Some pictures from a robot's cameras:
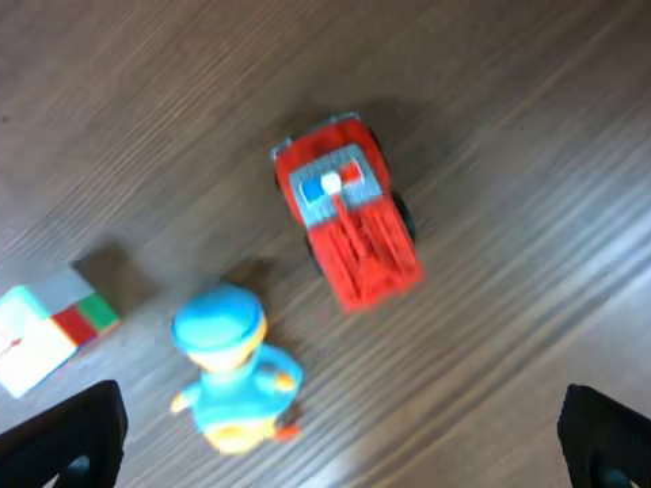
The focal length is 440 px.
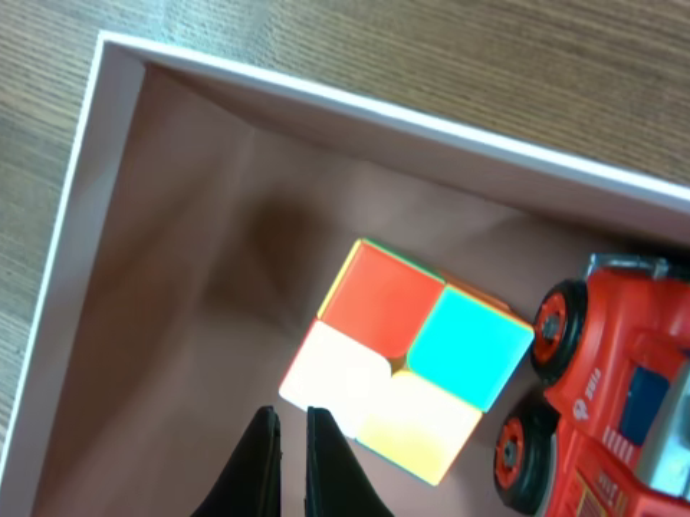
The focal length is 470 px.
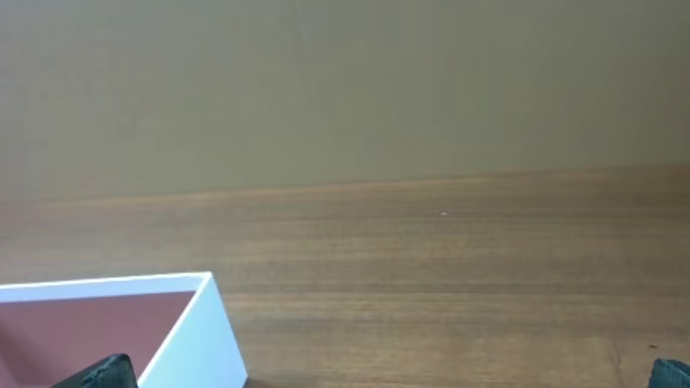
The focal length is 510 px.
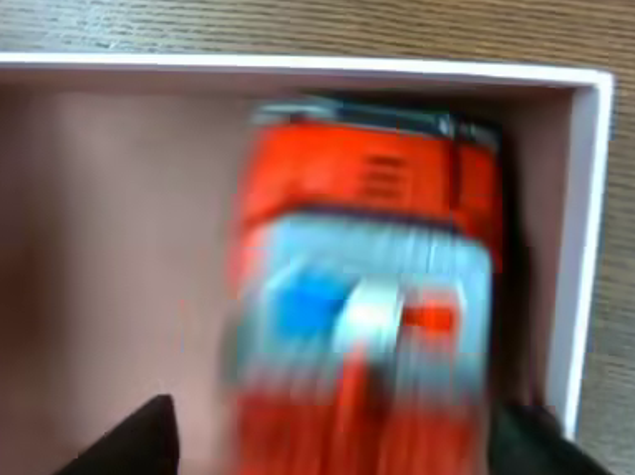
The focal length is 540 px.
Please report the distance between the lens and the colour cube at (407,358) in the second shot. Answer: Around 4.9 in
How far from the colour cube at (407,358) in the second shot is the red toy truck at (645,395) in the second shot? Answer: Around 2.1 in
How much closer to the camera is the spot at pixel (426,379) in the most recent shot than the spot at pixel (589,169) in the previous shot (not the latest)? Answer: 18.4 in
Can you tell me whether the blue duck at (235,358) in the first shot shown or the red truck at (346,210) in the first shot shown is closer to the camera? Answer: The red truck
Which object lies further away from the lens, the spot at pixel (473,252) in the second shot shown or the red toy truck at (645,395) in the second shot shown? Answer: The spot at pixel (473,252) in the second shot shown
